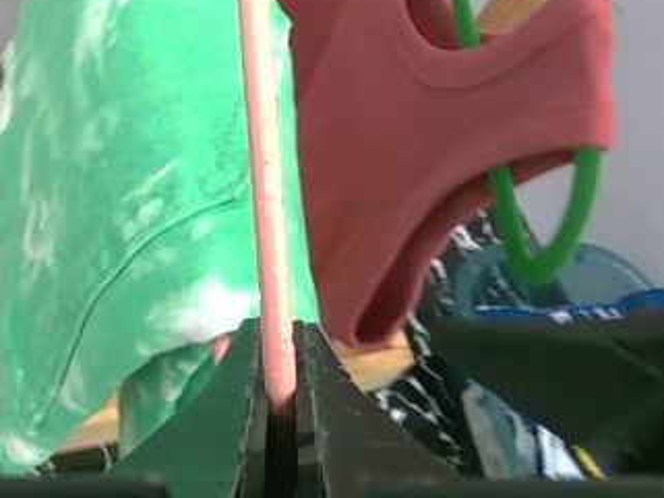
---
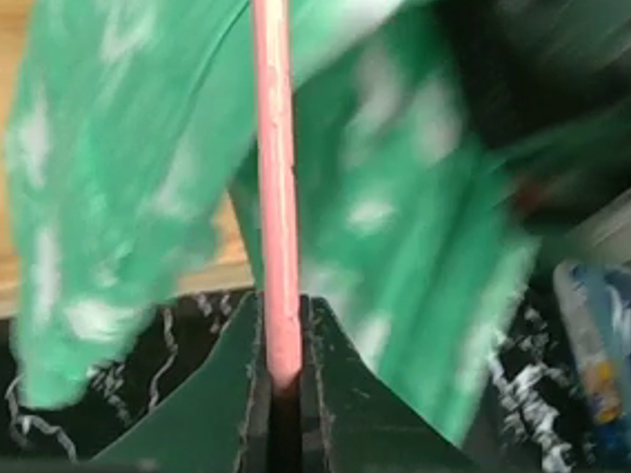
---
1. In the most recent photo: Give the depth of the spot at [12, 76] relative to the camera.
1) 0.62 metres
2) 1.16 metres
1
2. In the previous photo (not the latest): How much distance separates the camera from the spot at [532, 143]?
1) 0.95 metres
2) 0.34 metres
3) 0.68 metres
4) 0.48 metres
2
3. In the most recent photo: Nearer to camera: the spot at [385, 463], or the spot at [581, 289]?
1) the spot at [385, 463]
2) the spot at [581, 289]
1
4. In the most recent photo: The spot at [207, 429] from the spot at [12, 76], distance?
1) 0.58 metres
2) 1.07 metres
1
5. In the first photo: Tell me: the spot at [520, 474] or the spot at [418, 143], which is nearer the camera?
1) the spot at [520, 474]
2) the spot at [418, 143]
2
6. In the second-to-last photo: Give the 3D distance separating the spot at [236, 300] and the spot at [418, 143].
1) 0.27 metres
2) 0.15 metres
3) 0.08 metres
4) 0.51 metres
1
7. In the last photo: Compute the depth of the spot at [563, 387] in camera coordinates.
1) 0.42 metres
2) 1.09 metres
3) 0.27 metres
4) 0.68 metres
4
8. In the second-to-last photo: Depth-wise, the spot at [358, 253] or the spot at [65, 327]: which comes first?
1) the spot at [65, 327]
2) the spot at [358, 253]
1
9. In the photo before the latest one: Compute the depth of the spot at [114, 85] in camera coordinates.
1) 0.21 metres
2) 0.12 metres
1
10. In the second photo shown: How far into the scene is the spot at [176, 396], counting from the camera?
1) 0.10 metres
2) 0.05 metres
1
